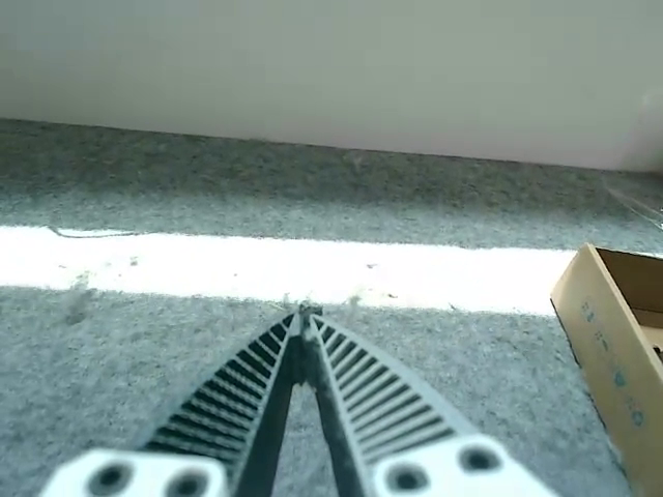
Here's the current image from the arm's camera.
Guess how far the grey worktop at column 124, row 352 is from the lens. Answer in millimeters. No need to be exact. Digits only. 247
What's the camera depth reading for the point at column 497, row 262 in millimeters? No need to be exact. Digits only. 362
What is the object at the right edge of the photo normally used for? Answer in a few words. holding or storing things
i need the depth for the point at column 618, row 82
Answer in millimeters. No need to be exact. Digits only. 460
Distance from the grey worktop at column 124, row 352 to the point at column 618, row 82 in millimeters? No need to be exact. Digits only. 497
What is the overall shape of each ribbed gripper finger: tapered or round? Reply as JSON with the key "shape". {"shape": "tapered"}
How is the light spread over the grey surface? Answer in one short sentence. A bright, overexposed band of light runs across the grey surface, while the rest is dimmer.
